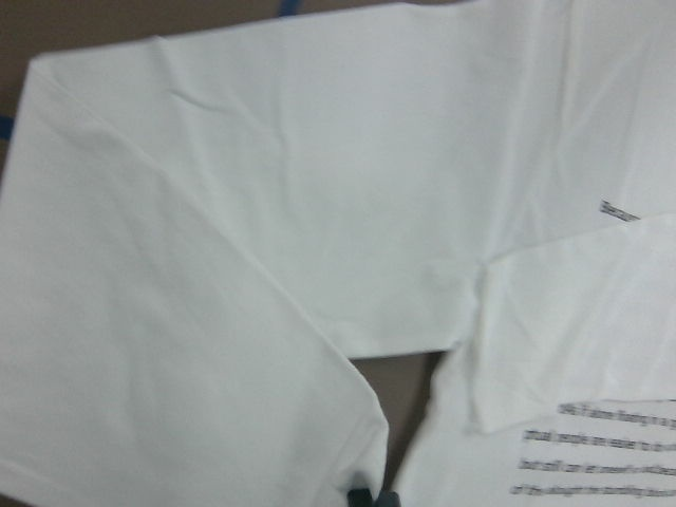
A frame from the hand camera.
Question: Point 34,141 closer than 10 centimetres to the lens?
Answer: No

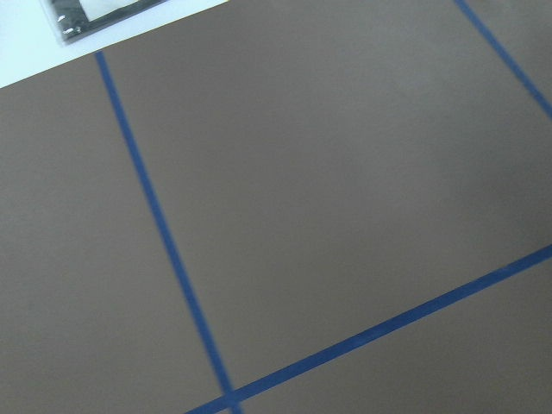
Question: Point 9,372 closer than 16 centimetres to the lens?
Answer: No

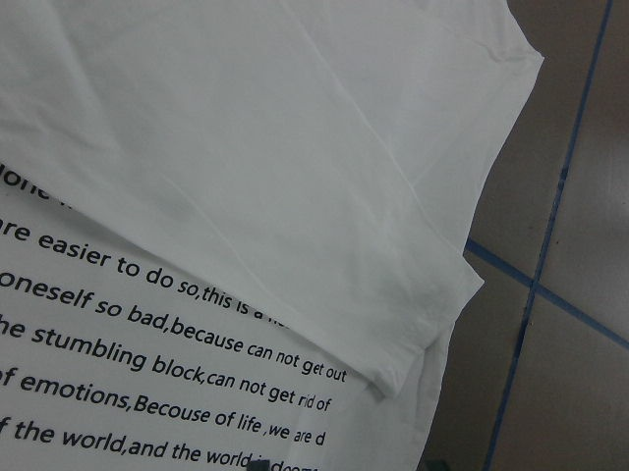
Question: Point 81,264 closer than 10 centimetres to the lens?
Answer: No

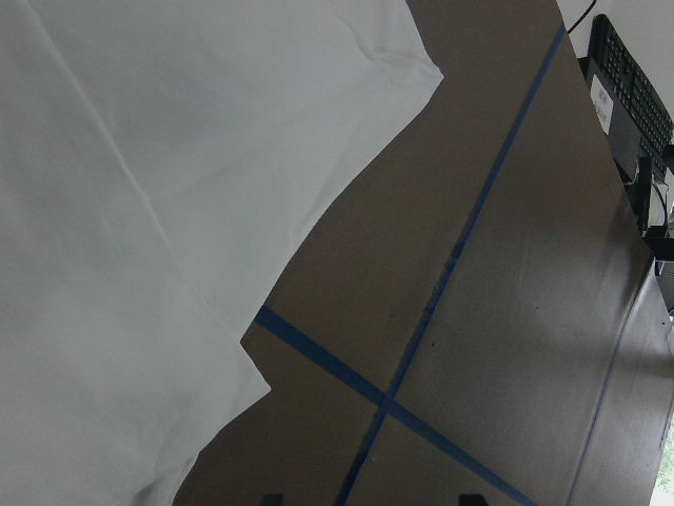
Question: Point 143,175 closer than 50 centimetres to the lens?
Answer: Yes

